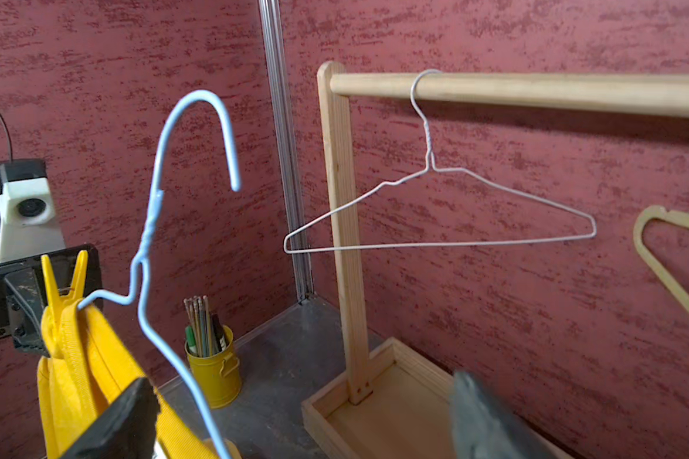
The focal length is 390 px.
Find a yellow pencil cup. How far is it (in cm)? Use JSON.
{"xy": [214, 370], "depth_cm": 75.3}
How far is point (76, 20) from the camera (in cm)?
68.6
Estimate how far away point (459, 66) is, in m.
0.583
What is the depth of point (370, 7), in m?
0.683
